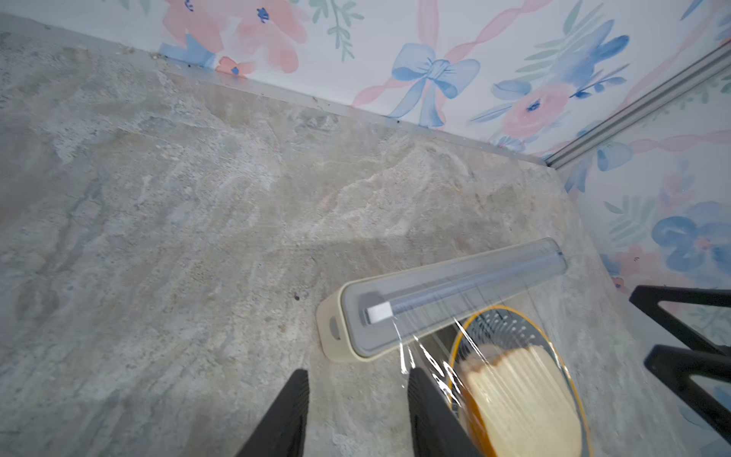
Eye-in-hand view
Please say if the box seen at [435, 301] is on the left or right of the tool. Reply in plain English.

Should be right.

